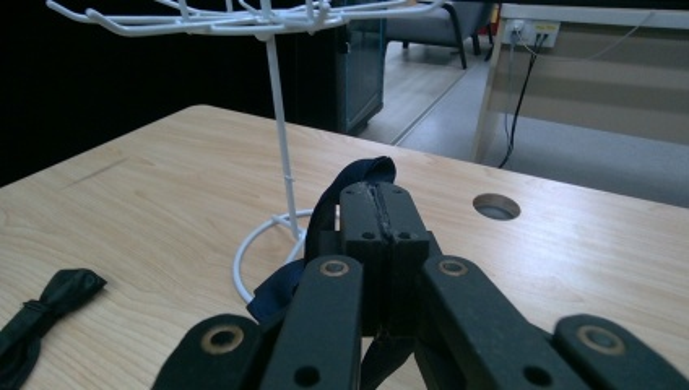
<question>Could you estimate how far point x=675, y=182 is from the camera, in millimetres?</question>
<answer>Roughly 1536 millimetres.</answer>
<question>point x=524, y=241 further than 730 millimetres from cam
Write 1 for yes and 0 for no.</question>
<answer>0</answer>
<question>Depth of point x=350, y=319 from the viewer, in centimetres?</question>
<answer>Approximately 5.7 centimetres.</answer>
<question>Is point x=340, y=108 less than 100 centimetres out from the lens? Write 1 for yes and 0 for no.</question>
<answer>0</answer>
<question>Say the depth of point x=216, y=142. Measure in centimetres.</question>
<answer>Depth: 52.7 centimetres.</answer>
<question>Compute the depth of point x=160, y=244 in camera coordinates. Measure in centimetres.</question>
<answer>I'd say 34.7 centimetres.</answer>
